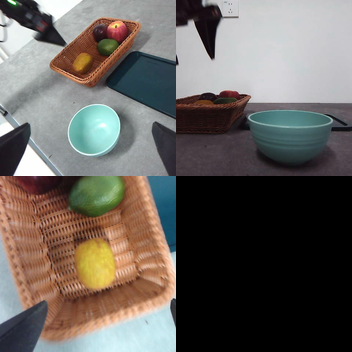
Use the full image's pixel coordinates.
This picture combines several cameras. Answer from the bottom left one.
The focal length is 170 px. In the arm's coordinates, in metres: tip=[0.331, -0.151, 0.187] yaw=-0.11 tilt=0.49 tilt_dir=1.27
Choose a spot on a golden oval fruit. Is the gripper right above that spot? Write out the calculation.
Golden oval fruit: at (95, 263)
Where the gripper would land: (101, 293)
Error right in the image ≈ -0.011 m
Error up in the image ≈ 0.042 m
Image right, in the arm's axes = (cos(yaw), sin(yaw)) = (cos(-0.11), sin(-0.11)) = (0.994, -0.110)
Image up, in the arm's axes = (-sin(yaw), cos(yaw)) = (0.110, 0.994)
Move = error right × image right + error up × image up = -0.011 × (0.994, -0.110) + 0.042 × (0.110, 0.994) = (-0.006, 0.043) m
Goal = tip + move = (0.331, -0.151) + (-0.006, 0.043) = (0.325, -0.108) m
Length of the move = √((-0.006)² + 0.043²) = 0.043 m
Lined up (within 0.02 m)? 0.043 ≥ 0.02, so no
